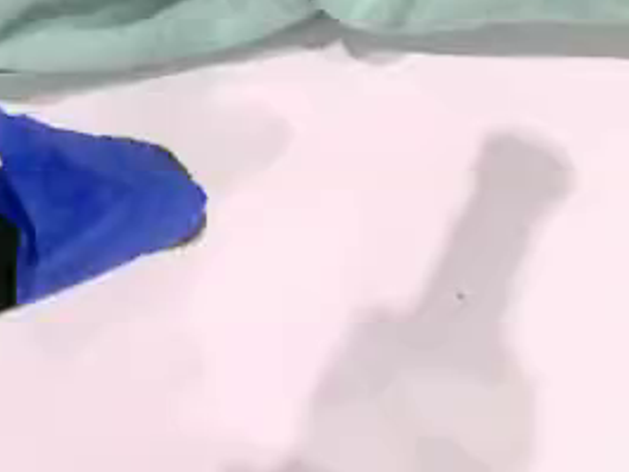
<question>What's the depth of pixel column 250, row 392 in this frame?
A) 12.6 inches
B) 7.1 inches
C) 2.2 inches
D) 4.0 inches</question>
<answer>B</answer>
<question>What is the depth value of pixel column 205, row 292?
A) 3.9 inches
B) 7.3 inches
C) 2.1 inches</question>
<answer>B</answer>
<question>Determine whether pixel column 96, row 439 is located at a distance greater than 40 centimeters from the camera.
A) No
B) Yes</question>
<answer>A</answer>
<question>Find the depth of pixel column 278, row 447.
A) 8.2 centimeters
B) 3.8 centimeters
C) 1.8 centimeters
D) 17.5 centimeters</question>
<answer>D</answer>
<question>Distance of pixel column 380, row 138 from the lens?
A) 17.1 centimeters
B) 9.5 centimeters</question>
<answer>A</answer>
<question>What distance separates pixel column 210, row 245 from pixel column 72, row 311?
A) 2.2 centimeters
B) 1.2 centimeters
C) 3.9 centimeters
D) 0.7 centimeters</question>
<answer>C</answer>
